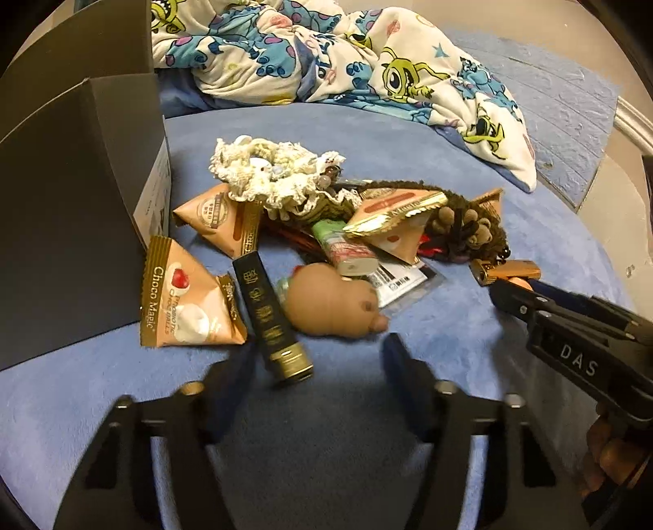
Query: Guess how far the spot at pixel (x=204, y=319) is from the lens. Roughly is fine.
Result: 10 cm
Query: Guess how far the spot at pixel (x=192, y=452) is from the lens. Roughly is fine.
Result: 4 cm
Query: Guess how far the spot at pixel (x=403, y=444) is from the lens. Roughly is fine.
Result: 9 cm
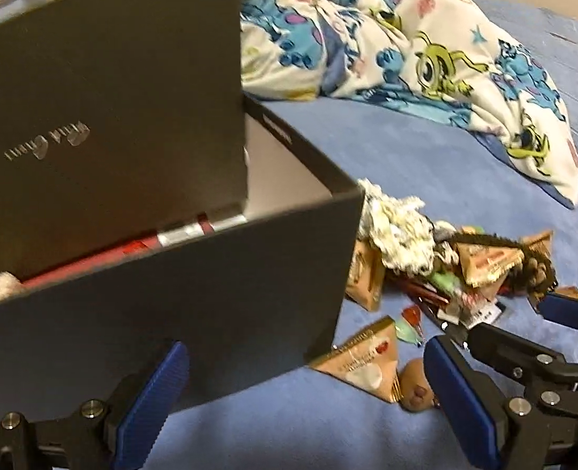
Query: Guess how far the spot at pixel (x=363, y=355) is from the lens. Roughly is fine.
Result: 18 cm
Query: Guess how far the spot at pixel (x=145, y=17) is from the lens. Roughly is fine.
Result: 16 cm
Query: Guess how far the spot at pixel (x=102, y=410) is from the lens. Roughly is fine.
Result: 7 cm
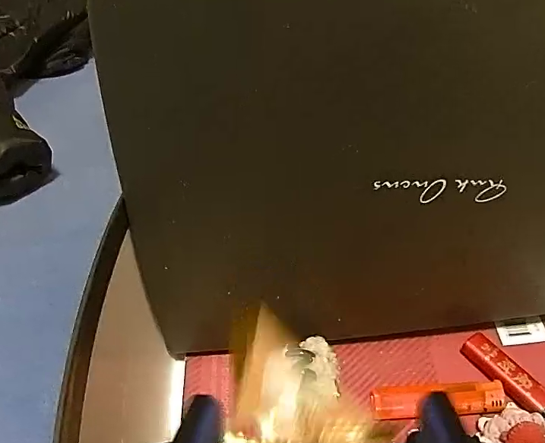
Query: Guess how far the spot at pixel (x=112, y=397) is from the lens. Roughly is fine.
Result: 17 cm
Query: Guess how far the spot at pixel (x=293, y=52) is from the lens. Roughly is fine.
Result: 17 cm
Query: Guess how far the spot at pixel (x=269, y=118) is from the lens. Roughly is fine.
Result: 19 cm
